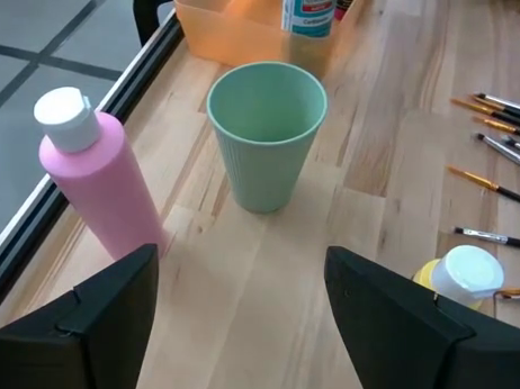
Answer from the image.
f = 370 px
How long is a straight line from the fingertips to the pink paint bottle?
12.8cm
What's the distance between the gripper's fingertips and the light green cup?
21.6cm
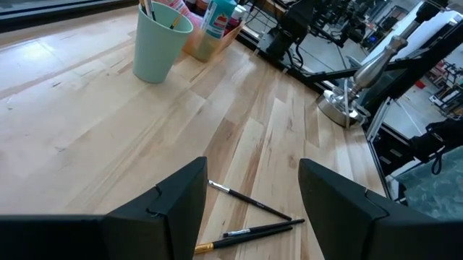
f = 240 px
How long is a straight line from the fingertips to the light green cup?
29.3cm
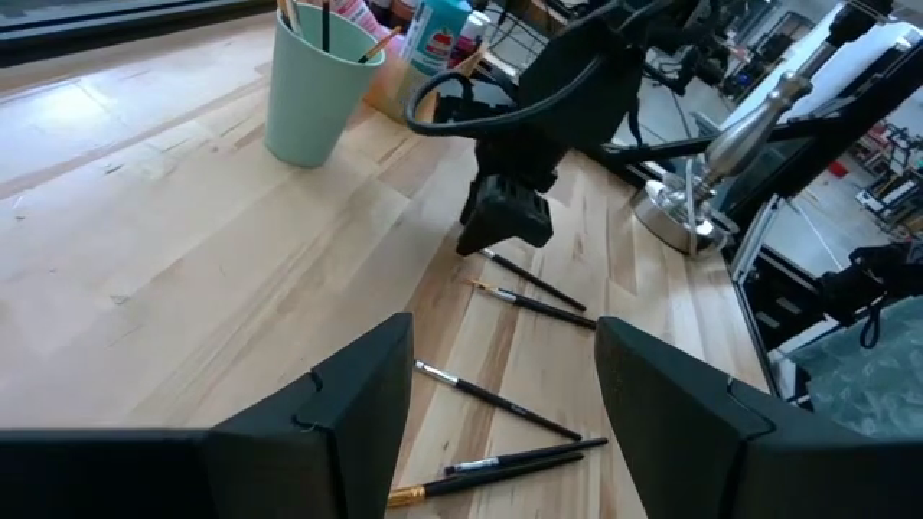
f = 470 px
How long is a straight line from the fingertips to the light green cup?
29.5cm
